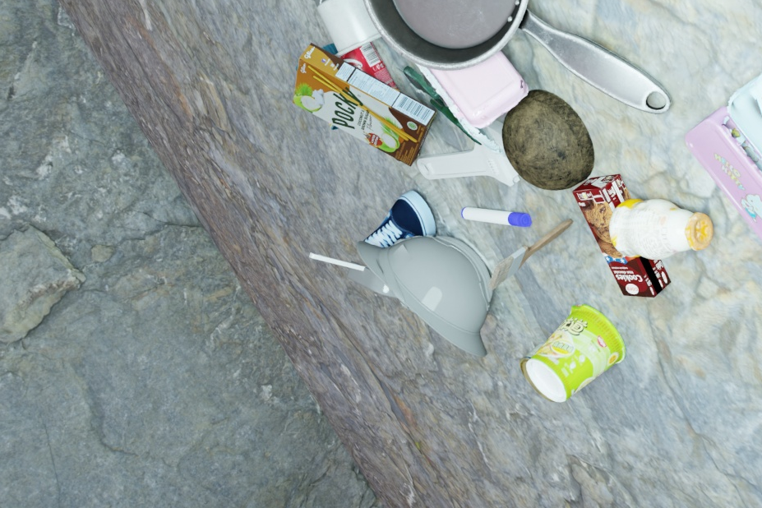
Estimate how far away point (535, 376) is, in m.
1.145
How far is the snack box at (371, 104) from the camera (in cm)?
102.0
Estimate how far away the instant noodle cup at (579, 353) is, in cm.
101.0
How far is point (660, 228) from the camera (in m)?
0.737
